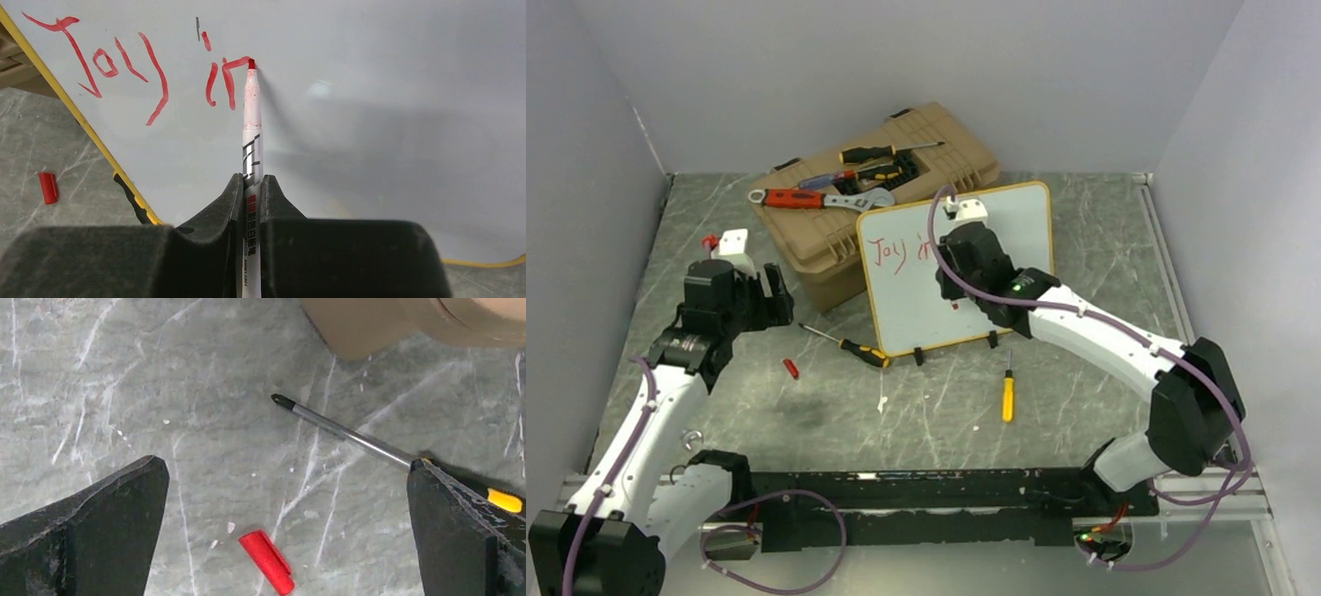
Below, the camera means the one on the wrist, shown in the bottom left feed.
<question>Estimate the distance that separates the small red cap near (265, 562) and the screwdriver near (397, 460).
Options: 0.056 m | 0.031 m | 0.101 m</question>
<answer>0.101 m</answer>
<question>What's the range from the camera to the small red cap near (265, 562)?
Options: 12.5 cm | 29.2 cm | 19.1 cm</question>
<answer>29.2 cm</answer>
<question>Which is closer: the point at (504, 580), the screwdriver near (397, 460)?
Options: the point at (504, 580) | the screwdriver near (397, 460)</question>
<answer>the point at (504, 580)</answer>
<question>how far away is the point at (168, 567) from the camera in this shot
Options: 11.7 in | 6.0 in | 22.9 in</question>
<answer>11.7 in</answer>
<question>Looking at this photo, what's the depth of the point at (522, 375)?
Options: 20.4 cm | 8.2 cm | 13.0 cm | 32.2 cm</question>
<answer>32.2 cm</answer>
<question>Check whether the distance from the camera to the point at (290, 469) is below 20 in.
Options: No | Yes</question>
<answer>Yes</answer>
